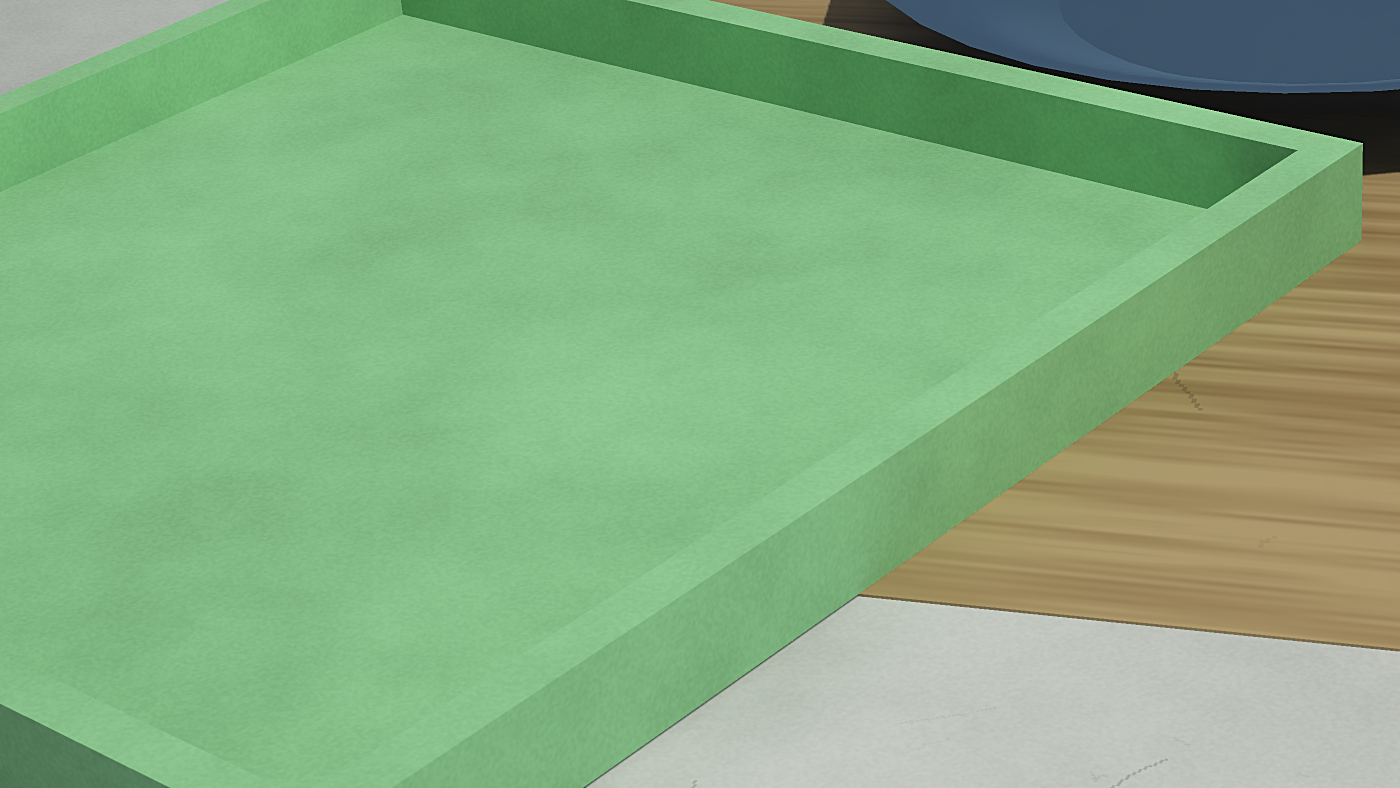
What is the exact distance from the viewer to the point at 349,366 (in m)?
0.499

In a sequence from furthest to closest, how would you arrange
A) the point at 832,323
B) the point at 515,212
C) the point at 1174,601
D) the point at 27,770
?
the point at 515,212, the point at 832,323, the point at 1174,601, the point at 27,770

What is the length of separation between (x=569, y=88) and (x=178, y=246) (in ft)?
0.298

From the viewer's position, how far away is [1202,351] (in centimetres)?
48.4

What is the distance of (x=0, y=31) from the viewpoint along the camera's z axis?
0.668 m

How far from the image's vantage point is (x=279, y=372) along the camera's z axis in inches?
19.65

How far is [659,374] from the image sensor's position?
487 millimetres

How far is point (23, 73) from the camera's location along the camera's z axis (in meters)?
0.643

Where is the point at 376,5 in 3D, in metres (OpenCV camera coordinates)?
(-0.067, -0.080, 0.639)

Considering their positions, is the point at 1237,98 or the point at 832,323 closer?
the point at 832,323

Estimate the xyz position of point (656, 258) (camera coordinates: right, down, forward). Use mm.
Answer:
(-7, -23, 526)

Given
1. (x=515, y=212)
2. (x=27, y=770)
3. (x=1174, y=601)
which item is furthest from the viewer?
(x=515, y=212)

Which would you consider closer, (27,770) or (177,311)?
(27,770)

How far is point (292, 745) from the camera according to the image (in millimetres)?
401

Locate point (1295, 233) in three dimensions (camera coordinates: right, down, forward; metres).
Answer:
(0.096, -0.026, 0.498)

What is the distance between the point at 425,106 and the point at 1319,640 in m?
0.249

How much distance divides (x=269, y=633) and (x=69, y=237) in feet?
0.500

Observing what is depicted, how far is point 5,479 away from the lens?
474 millimetres

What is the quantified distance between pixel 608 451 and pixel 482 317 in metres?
0.055

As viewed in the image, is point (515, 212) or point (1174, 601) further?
point (515, 212)

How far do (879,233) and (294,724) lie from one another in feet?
0.537

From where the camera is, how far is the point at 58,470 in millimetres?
475

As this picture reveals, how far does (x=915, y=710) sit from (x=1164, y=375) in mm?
97
